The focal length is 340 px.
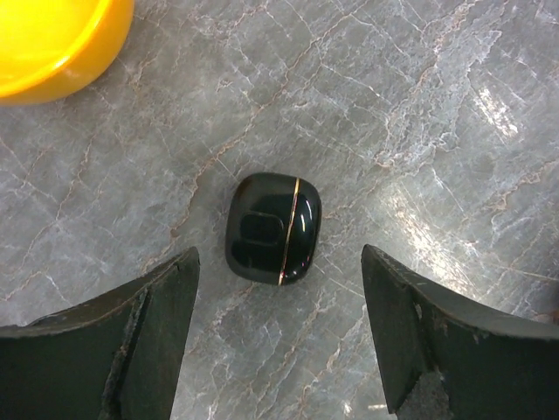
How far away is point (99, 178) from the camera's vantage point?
0.18m

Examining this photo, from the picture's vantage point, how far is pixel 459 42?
18.1cm

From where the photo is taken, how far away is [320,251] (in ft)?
0.60

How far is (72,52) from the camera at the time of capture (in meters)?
0.12

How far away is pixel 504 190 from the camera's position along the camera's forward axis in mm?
184

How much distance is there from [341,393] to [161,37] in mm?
212

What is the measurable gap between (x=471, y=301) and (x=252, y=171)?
0.392 ft

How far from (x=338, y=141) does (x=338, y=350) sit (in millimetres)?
112

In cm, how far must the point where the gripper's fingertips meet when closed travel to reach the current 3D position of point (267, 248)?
1.0

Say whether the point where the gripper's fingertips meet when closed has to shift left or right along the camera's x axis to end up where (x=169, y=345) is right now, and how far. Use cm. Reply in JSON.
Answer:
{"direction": "left", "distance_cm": 3.6}

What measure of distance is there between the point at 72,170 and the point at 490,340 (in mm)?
194

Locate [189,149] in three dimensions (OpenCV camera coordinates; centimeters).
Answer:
(-4.9, -3.2, 17.9)

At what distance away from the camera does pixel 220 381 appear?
18.3 cm

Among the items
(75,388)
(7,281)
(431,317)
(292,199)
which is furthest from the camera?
(7,281)

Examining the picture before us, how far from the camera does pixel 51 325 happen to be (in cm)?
6.7

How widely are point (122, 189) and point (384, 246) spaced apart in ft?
0.47

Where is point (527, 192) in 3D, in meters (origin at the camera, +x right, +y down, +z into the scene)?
(0.132, -0.010, 0.184)

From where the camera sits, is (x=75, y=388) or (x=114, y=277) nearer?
(x=75, y=388)

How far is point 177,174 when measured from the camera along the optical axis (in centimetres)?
17.9

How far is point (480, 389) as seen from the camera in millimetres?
62

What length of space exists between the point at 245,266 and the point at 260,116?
78 millimetres

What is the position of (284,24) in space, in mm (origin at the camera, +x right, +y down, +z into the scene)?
(0, -98, 178)

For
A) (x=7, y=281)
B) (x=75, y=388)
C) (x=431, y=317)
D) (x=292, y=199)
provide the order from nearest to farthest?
(x=75, y=388)
(x=431, y=317)
(x=292, y=199)
(x=7, y=281)

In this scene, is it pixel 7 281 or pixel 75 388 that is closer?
pixel 75 388

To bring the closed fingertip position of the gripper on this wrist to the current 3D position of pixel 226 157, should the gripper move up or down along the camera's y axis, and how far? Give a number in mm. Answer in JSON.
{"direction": "up", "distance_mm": 46}

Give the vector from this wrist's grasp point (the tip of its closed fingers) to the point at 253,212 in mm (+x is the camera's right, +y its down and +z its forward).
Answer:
(-13, -18, 9)
